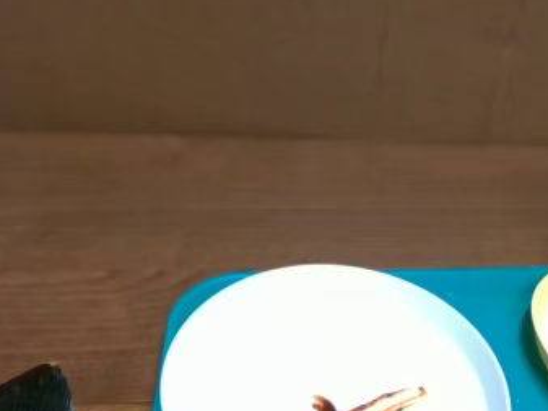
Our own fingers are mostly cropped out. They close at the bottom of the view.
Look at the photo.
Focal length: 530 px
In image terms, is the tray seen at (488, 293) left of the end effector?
no
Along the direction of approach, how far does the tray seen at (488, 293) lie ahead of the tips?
24.9 centimeters forward.
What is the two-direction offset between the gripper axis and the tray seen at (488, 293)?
11.9 centimeters right; 15.4 centimeters down.
